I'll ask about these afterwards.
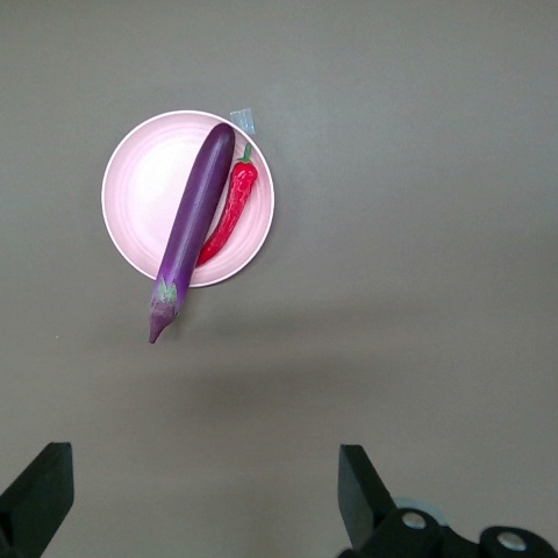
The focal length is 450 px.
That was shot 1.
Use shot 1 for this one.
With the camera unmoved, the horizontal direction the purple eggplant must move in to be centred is right.
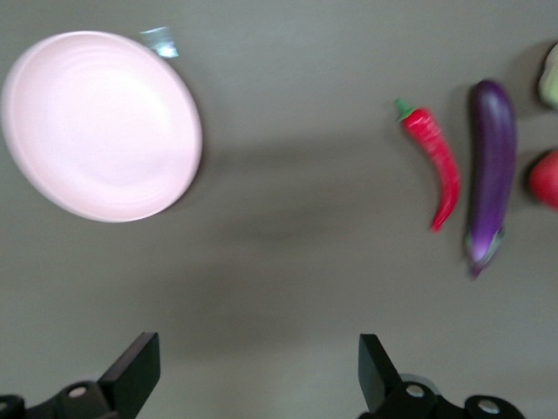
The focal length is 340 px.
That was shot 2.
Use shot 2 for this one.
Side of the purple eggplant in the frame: right.
